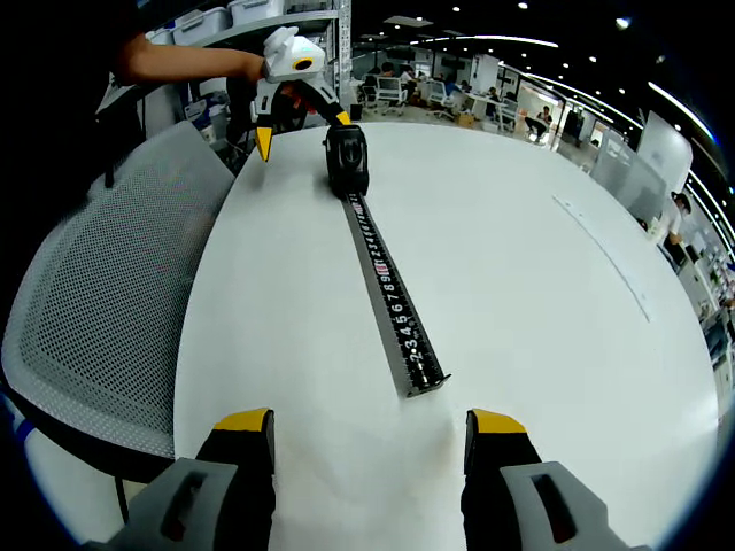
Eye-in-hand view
- The blade seen at <389, 302> — depth?
- 17.4 cm
- What is the depth value of the point at <430, 118>?
- 335.3 cm
- Out of the point at <426, 109> and the point at <376, 229>, which one is the farther away?
- the point at <426, 109>
